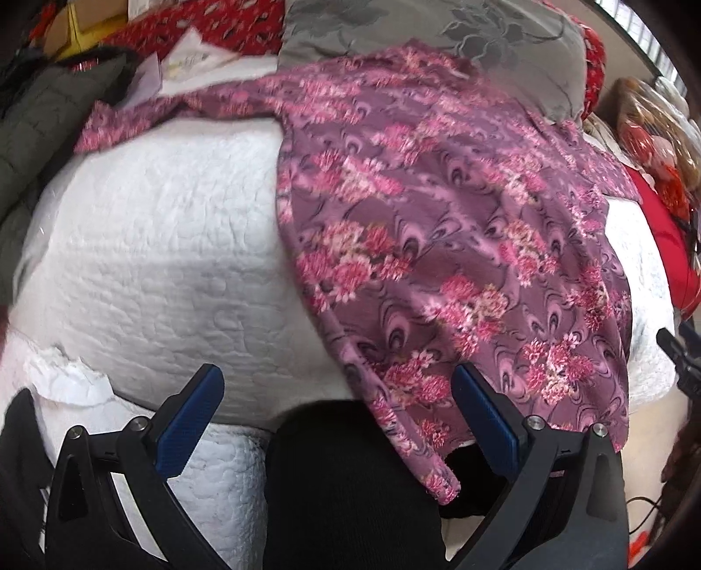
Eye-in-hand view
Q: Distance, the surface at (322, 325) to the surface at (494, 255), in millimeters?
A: Approx. 131 mm
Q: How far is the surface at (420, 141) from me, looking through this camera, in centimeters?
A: Approx. 21.7 cm
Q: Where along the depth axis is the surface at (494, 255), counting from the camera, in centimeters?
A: Approx. 17.2 cm
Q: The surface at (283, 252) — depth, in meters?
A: Approx. 0.177 m
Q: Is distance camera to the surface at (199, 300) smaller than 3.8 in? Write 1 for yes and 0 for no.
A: 0
